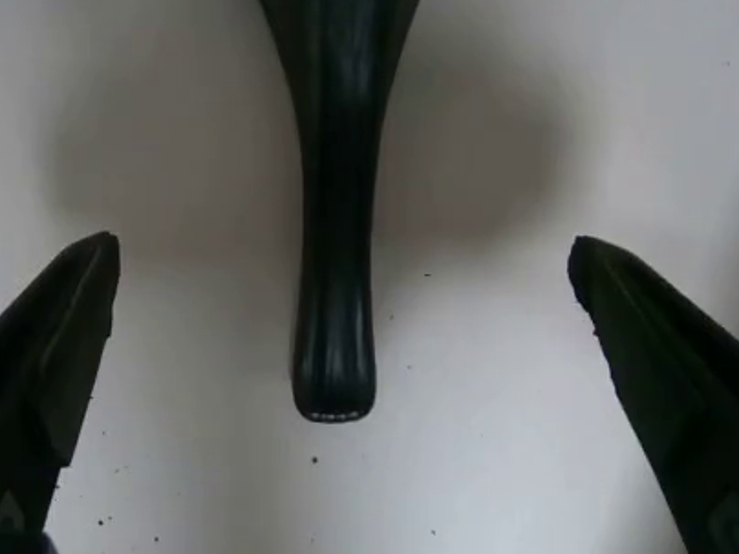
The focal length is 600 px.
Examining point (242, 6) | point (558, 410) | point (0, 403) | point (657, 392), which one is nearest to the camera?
point (0, 403)

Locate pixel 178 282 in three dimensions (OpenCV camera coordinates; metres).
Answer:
(-0.052, 0.001, 0.156)

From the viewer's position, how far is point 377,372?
17.1cm

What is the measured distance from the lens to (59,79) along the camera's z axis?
13.7 centimetres

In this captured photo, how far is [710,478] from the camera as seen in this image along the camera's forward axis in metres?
0.091

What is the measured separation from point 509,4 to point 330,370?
0.099 meters

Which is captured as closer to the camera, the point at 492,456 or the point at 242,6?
the point at 242,6

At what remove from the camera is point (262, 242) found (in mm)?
156

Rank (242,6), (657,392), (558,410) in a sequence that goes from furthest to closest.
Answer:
(558,410) → (242,6) → (657,392)

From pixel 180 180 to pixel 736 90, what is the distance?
14.3cm

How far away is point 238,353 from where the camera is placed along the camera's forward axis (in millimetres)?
165

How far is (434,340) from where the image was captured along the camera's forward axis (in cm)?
17.0

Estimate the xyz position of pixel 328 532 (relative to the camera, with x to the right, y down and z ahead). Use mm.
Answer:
(-13, 80, 187)

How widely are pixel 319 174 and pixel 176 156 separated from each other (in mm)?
39

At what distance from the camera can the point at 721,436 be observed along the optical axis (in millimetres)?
87

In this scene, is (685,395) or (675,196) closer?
(685,395)

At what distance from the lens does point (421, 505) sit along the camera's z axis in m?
0.188

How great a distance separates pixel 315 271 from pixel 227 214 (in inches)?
1.14

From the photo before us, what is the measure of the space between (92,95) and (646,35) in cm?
13.7

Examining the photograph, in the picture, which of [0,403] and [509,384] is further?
[509,384]

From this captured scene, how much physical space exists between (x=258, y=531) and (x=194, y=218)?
10.0 cm

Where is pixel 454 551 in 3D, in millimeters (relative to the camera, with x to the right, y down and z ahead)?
(26, 87, 195)

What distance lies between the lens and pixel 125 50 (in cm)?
13.7
